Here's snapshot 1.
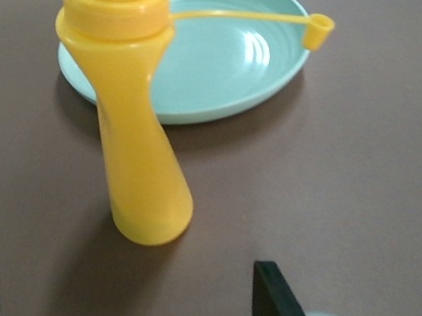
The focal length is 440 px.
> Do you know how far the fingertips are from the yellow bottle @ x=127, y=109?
About 6.0 cm.
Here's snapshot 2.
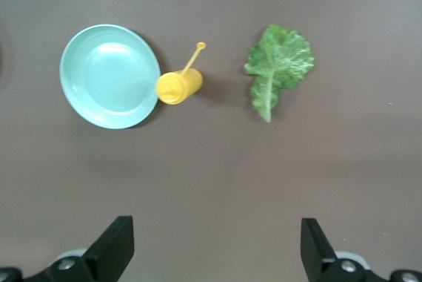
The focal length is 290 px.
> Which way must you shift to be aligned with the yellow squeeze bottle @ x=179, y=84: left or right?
Left.
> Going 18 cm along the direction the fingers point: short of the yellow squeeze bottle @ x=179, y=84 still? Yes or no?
Yes.
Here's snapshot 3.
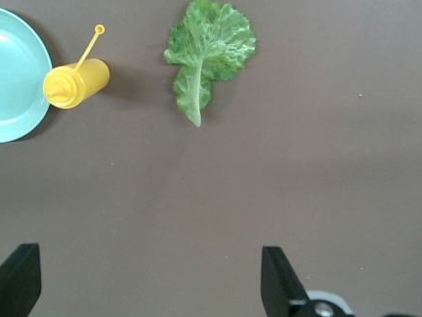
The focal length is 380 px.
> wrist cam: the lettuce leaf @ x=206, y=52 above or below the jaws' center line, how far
10.6 cm up.
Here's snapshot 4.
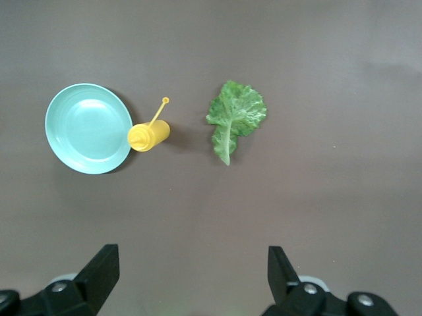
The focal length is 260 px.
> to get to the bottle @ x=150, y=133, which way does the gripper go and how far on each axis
9.2 cm to the left / 7.1 cm up / 27.8 cm forward.
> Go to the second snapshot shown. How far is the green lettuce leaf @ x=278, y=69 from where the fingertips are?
About 40.1 cm.
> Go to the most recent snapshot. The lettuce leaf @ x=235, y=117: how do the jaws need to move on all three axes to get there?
6.3 cm to the right / 10.2 cm up / 38.7 cm forward.
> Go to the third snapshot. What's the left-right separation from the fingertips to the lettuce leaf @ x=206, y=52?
5.2 cm to the right.
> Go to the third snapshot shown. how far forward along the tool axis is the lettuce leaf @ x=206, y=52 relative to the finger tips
About 37.1 cm.
